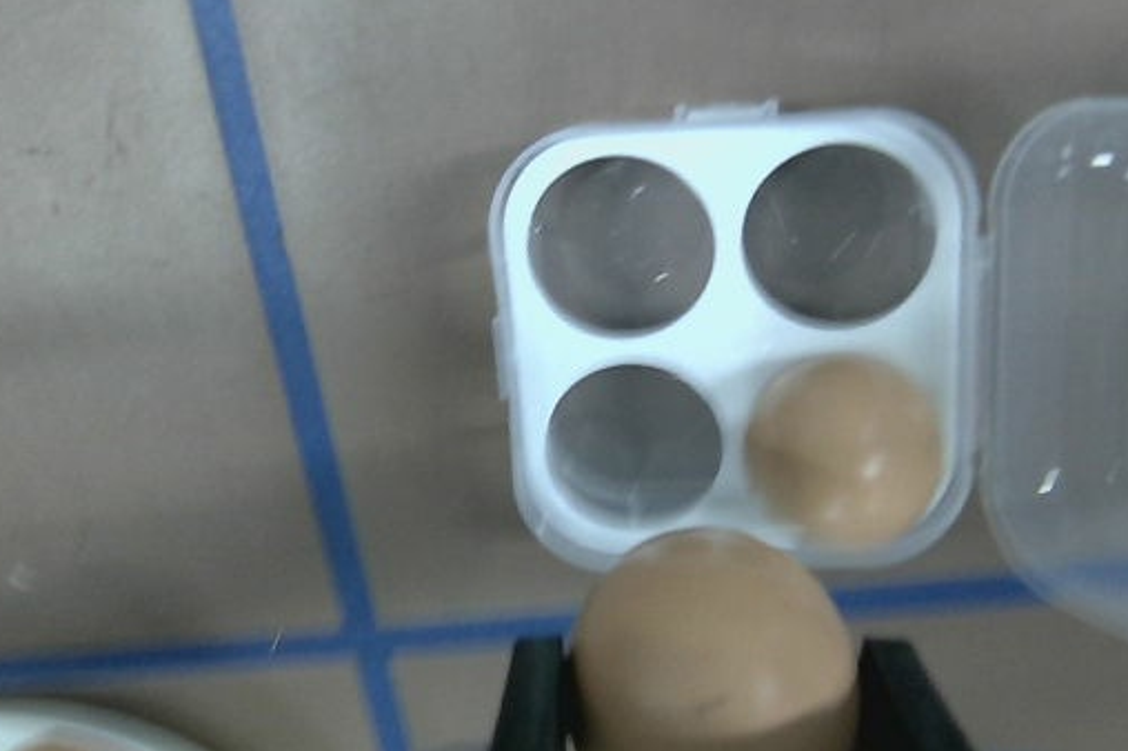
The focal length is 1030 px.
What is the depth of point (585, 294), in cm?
24.8
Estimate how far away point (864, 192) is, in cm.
23.2
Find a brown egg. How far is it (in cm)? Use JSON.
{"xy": [711, 652], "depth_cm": 13.5}
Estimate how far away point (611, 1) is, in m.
0.24
